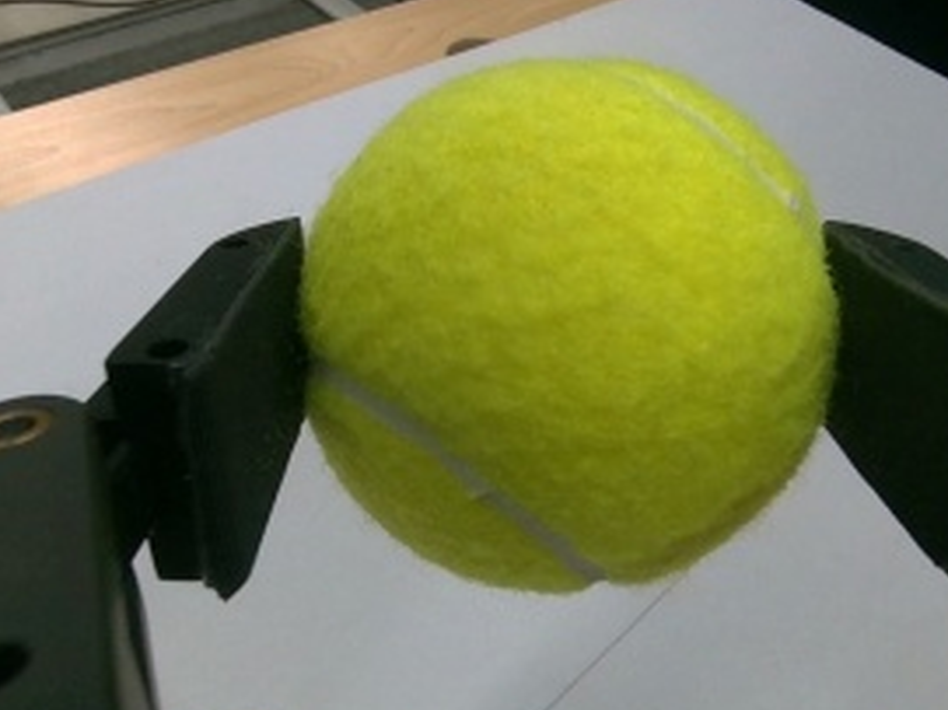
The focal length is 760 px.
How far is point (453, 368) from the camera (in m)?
0.081
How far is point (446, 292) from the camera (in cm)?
8.1
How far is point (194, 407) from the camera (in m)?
0.074
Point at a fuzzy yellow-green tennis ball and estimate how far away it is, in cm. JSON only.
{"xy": [568, 299], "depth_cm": 7.8}
